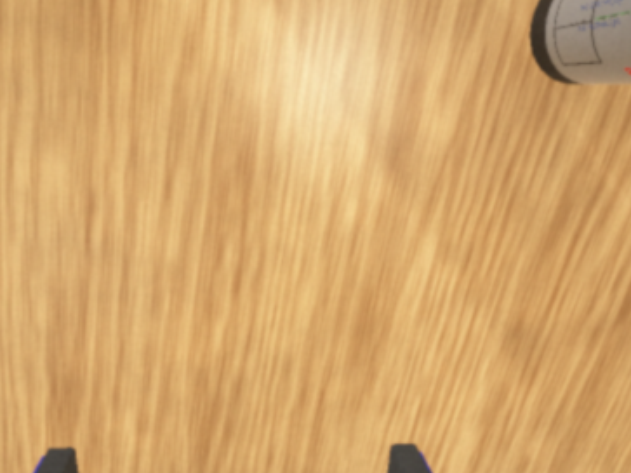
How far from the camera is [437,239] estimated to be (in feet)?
1.001

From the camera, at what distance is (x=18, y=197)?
265 mm

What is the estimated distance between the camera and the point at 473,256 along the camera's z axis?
311 millimetres

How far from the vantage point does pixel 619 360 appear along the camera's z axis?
0.346m

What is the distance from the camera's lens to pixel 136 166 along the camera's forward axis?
27.0 cm

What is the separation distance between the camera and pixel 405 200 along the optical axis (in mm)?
296

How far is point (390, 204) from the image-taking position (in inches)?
11.63

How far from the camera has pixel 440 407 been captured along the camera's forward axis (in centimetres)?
34.1

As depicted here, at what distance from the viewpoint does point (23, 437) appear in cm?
30.8
